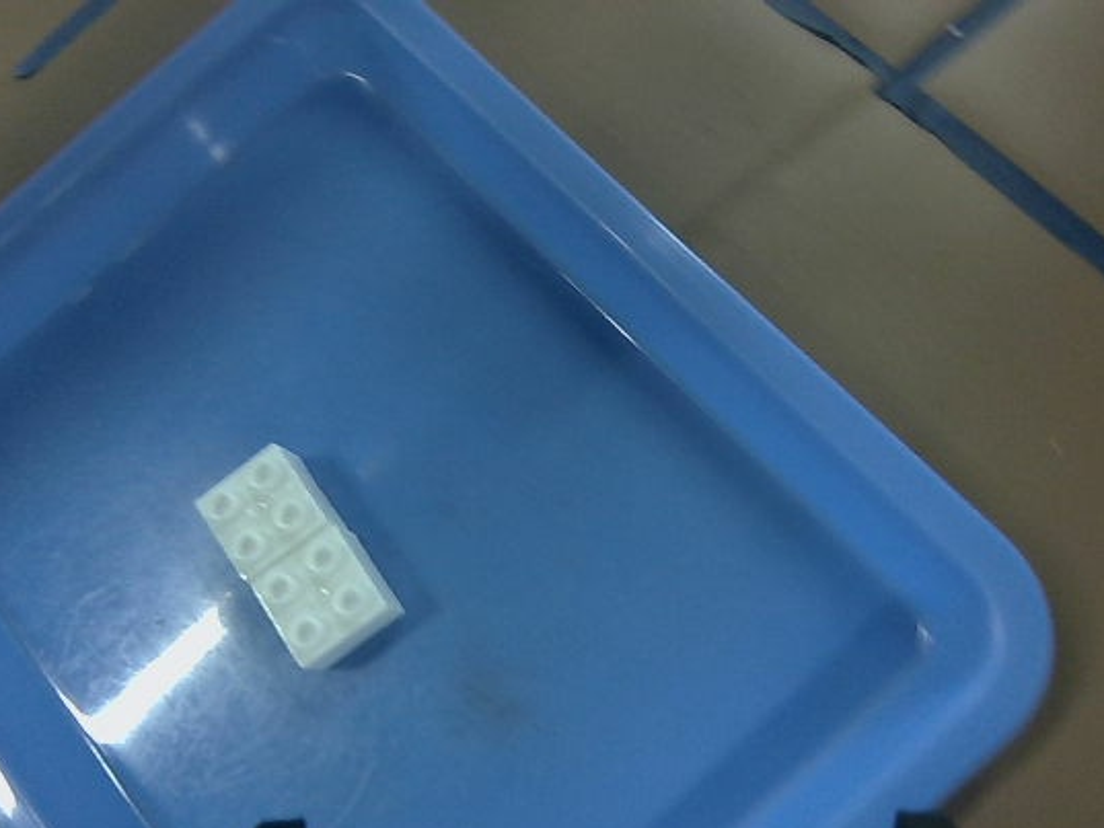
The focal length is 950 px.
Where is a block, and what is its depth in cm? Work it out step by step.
Position in the image: (307, 570)
Edges: (239, 469), (357, 645)
Apparent span = sqrt((357 - 239)^2 + (645 - 469)^2) = 212 px
Real span: about 7.0 cm
Distance = focal length * real span / apparent span = 950 * 7.0 / 212 = 31.4 cm
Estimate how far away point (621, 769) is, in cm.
29.7
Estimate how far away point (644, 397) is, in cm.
31.1
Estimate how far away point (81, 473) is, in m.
0.341
